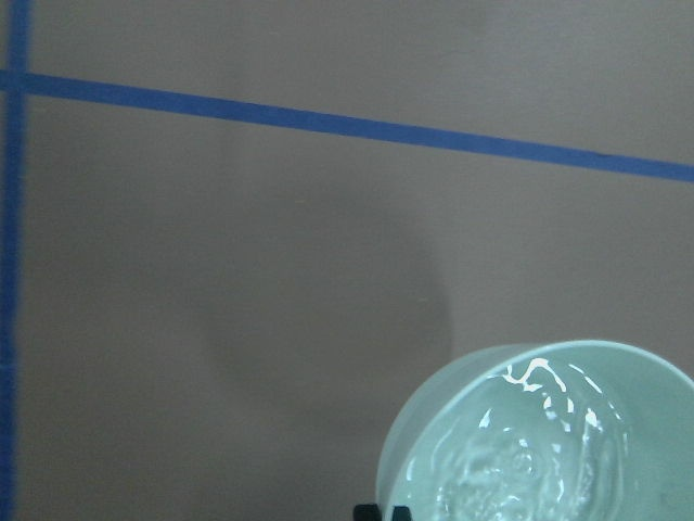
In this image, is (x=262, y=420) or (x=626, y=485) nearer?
(x=626, y=485)

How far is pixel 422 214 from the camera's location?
0.272 m

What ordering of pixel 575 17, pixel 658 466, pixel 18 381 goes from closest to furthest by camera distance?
1. pixel 658 466
2. pixel 18 381
3. pixel 575 17

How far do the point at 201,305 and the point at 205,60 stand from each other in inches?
4.85

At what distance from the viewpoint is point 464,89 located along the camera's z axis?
0.274 m

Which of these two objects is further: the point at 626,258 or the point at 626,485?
the point at 626,258

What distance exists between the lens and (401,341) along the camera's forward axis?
0.891ft

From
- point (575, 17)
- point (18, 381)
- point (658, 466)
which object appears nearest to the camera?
point (658, 466)

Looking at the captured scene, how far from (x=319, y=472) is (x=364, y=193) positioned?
149mm

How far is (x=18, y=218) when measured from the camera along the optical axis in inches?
9.45

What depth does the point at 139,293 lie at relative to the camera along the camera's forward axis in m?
0.250

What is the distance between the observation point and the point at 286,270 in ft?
0.856

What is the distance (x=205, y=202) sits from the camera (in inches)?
9.99

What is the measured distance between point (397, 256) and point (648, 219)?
154 mm

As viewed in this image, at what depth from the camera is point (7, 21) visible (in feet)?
0.776

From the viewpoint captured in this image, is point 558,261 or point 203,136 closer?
point 203,136

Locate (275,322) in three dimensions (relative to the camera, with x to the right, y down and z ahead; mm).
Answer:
(-37, 31, 261)

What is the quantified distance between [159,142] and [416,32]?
0.480 feet

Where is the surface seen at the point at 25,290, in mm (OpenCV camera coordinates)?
(-154, 13, 241)

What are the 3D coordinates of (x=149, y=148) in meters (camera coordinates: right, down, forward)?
(-0.098, -0.057, 0.249)

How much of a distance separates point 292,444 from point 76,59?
22.0cm

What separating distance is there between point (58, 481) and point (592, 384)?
25.7 centimetres

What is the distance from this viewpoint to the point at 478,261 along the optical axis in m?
0.278
